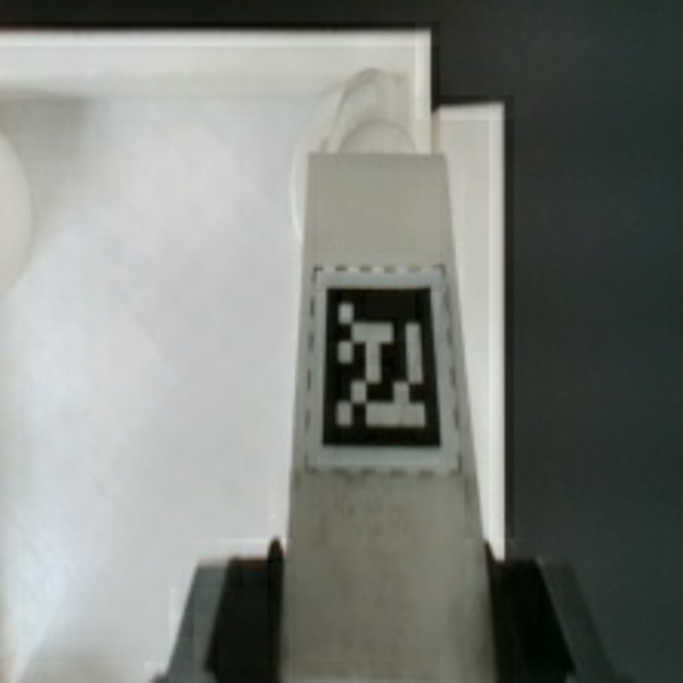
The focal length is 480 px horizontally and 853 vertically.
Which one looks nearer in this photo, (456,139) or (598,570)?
(456,139)

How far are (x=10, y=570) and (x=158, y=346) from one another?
0.065 meters

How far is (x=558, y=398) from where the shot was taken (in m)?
0.191

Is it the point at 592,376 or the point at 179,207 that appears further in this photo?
the point at 592,376

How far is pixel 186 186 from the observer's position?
6.37 inches

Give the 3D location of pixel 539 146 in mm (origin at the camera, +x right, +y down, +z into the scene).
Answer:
(74, -41, 181)

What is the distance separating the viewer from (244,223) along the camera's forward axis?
0.544 feet

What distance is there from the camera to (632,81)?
185 millimetres

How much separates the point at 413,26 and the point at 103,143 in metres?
0.106

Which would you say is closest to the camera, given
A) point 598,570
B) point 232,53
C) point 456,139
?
point 232,53

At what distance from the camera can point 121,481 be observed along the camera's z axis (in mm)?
167

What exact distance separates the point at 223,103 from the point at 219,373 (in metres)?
0.051

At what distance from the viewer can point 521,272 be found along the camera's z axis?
0.184 meters

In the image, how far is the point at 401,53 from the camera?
0.475 ft

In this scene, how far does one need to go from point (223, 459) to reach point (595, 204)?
15.0 centimetres

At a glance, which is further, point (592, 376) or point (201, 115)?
point (592, 376)

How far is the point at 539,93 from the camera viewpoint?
0.589 ft

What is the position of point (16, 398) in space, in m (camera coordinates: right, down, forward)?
(-0.105, 0.010, 0.159)

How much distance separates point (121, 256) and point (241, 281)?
3.8 cm

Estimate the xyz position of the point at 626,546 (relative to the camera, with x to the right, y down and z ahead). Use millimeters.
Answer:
(119, 48, 202)

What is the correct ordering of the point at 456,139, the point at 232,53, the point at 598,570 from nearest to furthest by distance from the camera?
the point at 232,53, the point at 456,139, the point at 598,570

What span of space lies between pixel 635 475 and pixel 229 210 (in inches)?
6.78

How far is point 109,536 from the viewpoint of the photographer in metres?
0.168
